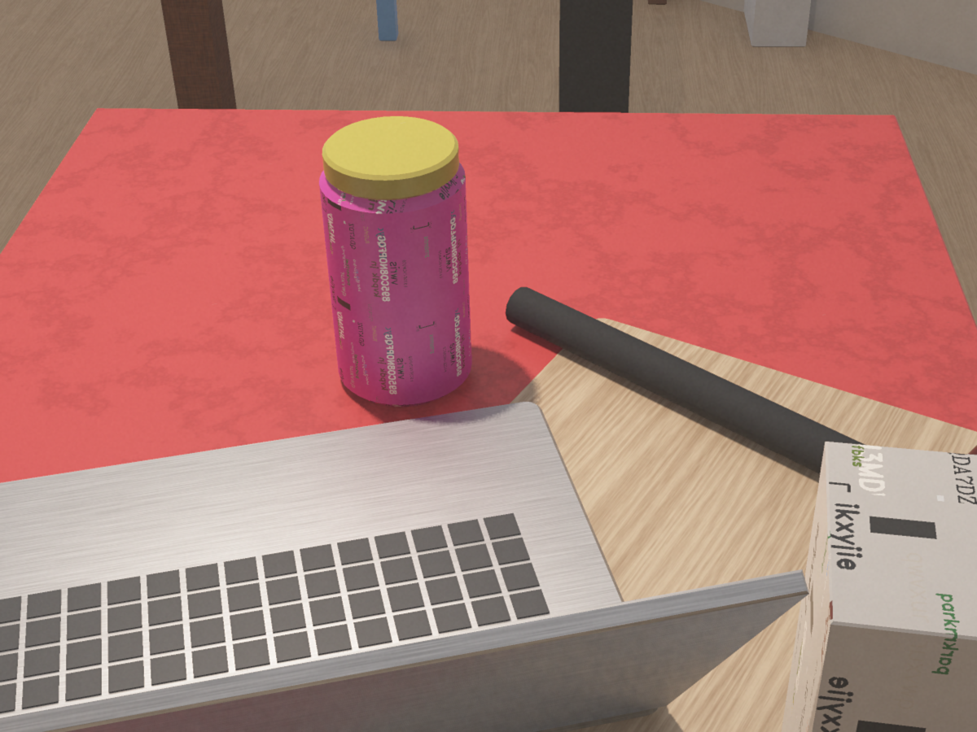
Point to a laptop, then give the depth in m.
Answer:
(342,583), 0.692 m

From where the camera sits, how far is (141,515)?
73.7 centimetres

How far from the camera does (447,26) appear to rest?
3.729 m

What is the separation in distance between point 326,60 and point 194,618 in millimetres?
3036

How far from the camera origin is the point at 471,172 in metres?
1.064

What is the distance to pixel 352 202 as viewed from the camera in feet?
2.464

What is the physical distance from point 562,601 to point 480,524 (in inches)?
2.71

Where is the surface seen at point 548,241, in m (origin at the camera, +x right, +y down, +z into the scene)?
(0.041, -0.086, 0.978)

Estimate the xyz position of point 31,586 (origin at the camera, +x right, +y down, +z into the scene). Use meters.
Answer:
(-0.225, 0.108, 0.696)

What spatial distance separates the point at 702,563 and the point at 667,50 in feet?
9.895

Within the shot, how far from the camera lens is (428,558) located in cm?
70.4

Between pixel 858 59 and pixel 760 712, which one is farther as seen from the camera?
pixel 858 59

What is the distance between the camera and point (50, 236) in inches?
39.34

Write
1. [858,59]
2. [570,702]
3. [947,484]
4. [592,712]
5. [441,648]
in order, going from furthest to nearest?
[858,59]
[592,712]
[570,702]
[947,484]
[441,648]

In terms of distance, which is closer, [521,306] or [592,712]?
[592,712]

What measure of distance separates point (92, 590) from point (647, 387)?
0.330 m

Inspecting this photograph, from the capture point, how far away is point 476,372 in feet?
2.803

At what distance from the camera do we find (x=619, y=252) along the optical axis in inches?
37.99
